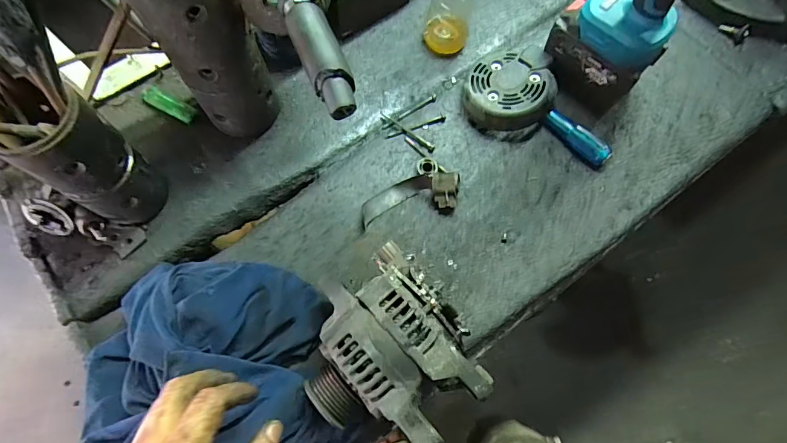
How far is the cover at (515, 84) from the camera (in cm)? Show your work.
Edges: (462, 88), (557, 88)
Physical size: about 12.2 cm
Size in pixels = 557 - 462 = 95 px
Focal length: about 430 px
Distance = focal length * physical size / size in pixels = 430 * 12.2 / 95 = 55.2 cm
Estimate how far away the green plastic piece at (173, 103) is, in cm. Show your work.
Edges: (143, 92), (195, 118)
Physical size: about 7.7 cm
Size in pixels = sqrt((195 - 143)^2 + (118 - 92)^2) = 58 px
Distance = focal length * physical size / size in pixels = 430 * 7.7 / 58 = 57.1 cm
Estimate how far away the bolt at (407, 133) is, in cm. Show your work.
Edges: (381, 114), (434, 150)
Physical size: about 8.2 cm
Size in pixels = sqrt((434 - 381)^2 + (150 - 114)^2) = 64 px
Distance = focal length * physical size / size in pixels = 430 * 8.2 / 64 = 55.1 cm
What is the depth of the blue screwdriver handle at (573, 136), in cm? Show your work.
Edges: (546, 114), (605, 161)
Physical size: about 9.6 cm
Size in pixels = sqrt((605 - 546)^2 + (161 - 114)^2) = 75 px
Distance = focal length * physical size / size in pixels = 430 * 9.6 / 75 = 55.0 cm
